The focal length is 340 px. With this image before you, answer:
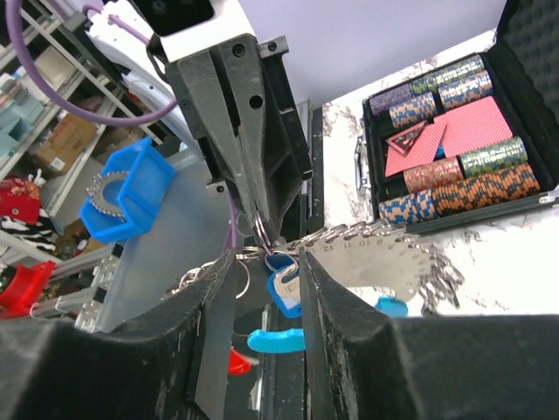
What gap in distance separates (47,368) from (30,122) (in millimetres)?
2631

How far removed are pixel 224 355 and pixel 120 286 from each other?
0.739m

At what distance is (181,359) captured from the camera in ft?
0.227

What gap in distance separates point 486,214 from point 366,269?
0.946 ft

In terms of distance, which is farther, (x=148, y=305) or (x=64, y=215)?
(x=64, y=215)

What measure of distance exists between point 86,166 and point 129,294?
2123 millimetres

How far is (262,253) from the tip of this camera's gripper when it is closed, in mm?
28

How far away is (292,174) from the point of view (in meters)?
0.234

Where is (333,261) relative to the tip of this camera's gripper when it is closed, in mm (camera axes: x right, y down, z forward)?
(32, 6, 27)

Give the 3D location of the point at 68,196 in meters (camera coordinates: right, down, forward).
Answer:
(-1.451, -0.105, 2.311)

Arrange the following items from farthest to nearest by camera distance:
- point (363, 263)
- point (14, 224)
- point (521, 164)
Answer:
point (14, 224) → point (521, 164) → point (363, 263)

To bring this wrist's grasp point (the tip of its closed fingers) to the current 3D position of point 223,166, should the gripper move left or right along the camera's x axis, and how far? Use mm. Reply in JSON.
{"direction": "left", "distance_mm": 33}

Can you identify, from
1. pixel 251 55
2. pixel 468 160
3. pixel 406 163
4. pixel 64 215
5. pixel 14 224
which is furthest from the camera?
pixel 64 215

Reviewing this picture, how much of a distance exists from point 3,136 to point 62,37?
959 mm

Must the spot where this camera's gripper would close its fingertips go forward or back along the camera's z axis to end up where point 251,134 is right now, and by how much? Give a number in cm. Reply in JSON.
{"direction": "forward", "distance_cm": 4.4}

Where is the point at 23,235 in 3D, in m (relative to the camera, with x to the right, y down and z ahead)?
(-1.307, 0.120, 1.712)

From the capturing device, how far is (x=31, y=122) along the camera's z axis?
2.106 meters

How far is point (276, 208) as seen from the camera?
0.192 meters

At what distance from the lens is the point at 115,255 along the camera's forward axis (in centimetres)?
82.8

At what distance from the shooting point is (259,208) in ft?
0.582

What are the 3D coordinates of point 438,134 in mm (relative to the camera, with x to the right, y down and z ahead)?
(225, -111, 489)

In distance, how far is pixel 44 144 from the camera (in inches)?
79.81

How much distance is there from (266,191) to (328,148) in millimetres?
494

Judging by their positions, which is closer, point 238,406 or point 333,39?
point 238,406

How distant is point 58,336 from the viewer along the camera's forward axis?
37 millimetres

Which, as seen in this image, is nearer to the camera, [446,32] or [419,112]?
[419,112]

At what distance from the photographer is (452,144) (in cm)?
47.2
